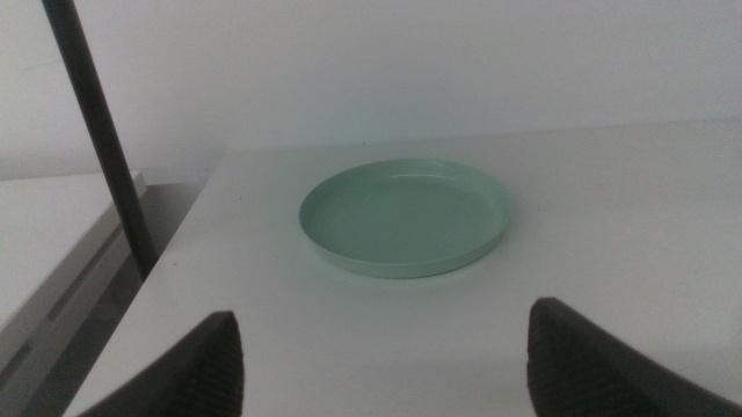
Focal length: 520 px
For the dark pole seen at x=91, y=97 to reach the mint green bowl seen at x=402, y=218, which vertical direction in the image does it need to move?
Down
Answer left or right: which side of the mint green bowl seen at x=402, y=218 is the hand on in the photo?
Left
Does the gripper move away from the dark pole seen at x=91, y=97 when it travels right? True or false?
True
